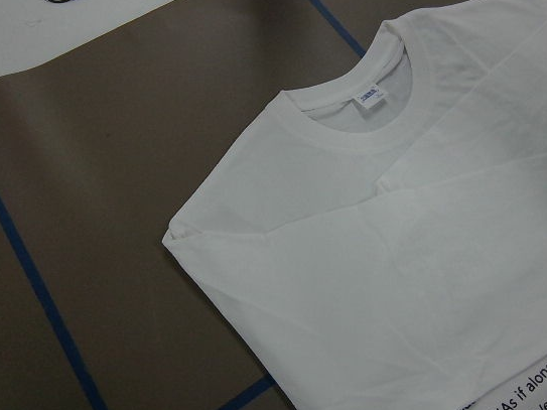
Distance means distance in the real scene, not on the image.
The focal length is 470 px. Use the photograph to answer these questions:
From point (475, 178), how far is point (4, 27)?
644mm

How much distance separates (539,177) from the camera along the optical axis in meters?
0.46

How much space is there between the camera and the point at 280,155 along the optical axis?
466 mm

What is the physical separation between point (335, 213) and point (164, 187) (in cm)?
16.6

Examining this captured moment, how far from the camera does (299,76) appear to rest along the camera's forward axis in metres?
0.50

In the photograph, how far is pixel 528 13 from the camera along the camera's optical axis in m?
0.54

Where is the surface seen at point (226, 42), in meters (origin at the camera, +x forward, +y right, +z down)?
(0.518, -0.052, -0.179)

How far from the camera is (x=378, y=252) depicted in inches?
16.82

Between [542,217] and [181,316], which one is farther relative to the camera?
[542,217]

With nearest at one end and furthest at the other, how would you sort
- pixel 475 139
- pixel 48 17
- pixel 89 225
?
1. pixel 89 225
2. pixel 475 139
3. pixel 48 17

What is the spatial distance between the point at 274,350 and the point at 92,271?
176 mm

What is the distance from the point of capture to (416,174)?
1.503 feet

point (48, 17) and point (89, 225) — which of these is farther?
point (48, 17)

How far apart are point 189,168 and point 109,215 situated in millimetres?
87

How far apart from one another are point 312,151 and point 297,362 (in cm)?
20.1

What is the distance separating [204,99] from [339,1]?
201 mm

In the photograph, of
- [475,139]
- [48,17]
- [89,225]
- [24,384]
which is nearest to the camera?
[24,384]

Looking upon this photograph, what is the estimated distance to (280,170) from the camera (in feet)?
1.51

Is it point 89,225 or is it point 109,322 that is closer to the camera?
point 109,322

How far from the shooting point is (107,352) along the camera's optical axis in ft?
1.30

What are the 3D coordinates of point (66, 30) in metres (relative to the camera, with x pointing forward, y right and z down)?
(0.655, -0.285, -0.241)

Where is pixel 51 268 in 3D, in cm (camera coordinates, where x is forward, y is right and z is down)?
(42.3, -19.8, 5.7)

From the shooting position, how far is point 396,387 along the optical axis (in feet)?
1.26
